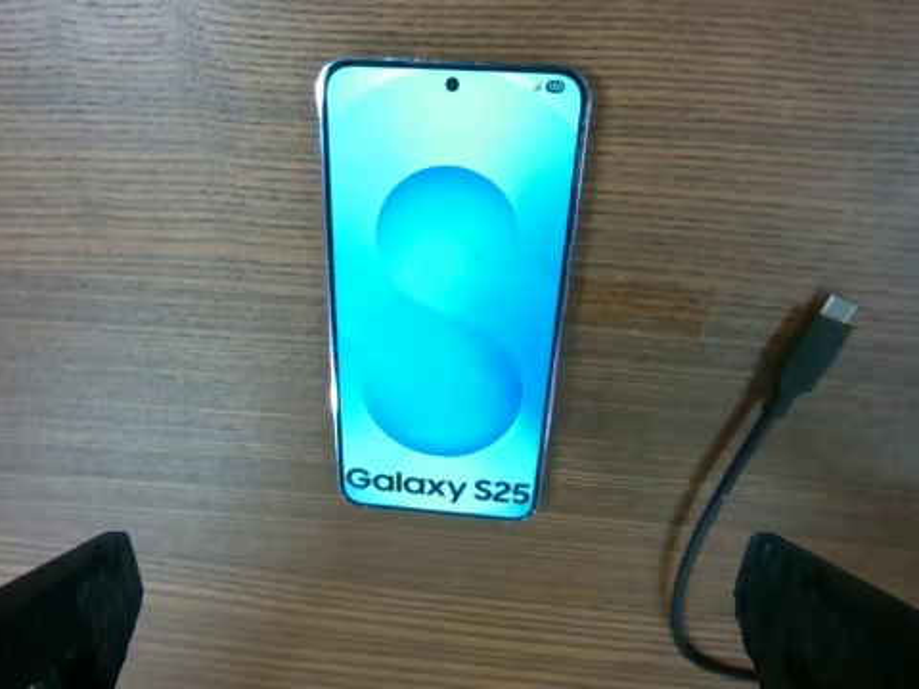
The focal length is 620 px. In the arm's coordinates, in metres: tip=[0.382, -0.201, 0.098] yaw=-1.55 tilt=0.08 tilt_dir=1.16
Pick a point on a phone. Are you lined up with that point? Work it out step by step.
Phone: at (454, 140)
Where the gripper would land: (468, 320)
Error right in the picture: about -0.005 m
Error up in the picture: about 0.052 m
Picture right, in the arm's axes = (cos(yaw), sin(yaw)) = (cos(-1.55), sin(-1.55)) = (0.021, -1.000)
Picture up, in the arm's axes = (-sin(yaw), cos(yaw)) = (1.000, 0.021)
Move = error right * picture right + error up * picture up = -0.005 * (0.021, -1.000) + 0.052 * (1.000, 0.021) = (0.052, 0.006) m
Goal = tip + move = (0.382, -0.201) + (0.052, 0.006) = (0.434, -0.195) m
Length of the move = sqrt(0.052^2 + 0.006^2) = 0.052 m
Lined up (within 0.02 m)? 0.052 >= 0.02, so no
